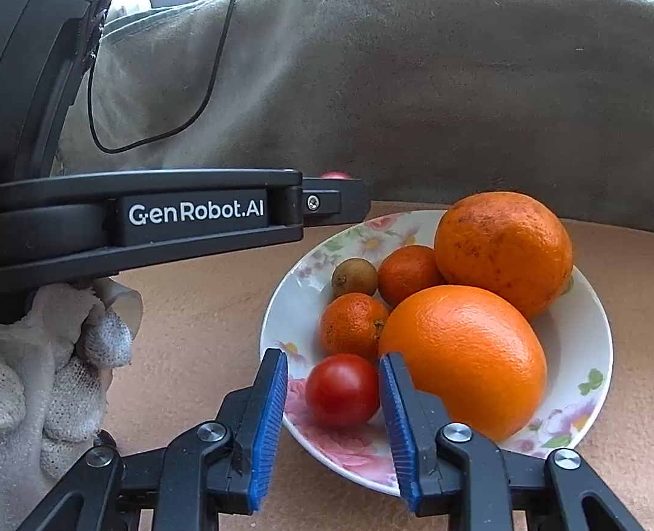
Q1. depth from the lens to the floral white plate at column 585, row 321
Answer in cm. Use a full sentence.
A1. The floral white plate at column 585, row 321 sits 15.8 cm from the camera.

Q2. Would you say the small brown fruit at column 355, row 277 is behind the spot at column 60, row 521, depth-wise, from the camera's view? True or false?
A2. True.

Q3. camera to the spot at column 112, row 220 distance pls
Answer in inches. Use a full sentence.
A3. The distance between the lens and the spot at column 112, row 220 is 2.4 in.

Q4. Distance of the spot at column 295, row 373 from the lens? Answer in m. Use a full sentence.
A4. The camera sees the spot at column 295, row 373 at a depth of 0.172 m.

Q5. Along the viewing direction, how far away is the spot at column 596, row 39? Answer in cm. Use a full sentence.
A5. The camera sees the spot at column 596, row 39 at a depth of 14.5 cm.

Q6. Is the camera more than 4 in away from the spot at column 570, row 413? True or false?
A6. True.

